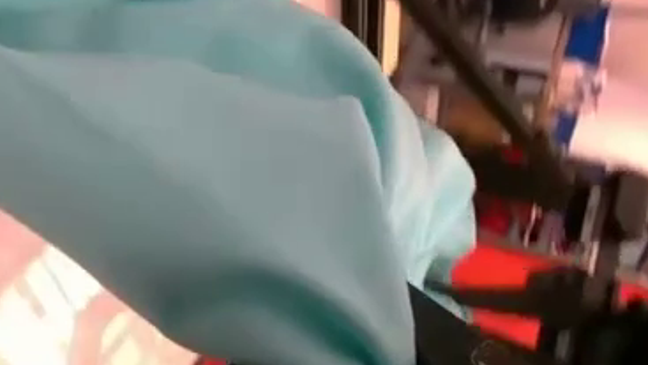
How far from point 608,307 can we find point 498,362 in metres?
0.27

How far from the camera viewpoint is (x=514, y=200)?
58.0 cm

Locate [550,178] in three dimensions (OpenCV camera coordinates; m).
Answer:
(0.220, -0.003, 0.566)

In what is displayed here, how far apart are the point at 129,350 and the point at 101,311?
50 millimetres

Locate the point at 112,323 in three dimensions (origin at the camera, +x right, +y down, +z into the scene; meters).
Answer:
(-0.123, 0.082, 0.323)

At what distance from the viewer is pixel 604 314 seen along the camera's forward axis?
0.985ft

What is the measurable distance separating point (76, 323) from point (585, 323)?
10.46 inches

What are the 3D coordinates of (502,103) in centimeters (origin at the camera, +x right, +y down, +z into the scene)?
(16.6, -7.4, 54.4)

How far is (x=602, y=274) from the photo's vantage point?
30.9 centimetres

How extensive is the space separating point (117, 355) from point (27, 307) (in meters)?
0.09

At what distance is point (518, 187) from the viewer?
58.2cm

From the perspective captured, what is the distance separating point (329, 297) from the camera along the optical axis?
3.24 inches

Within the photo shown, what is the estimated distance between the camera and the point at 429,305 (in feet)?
0.29

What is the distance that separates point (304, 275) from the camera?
83 mm

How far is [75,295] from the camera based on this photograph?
0.29 metres

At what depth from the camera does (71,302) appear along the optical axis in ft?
0.94
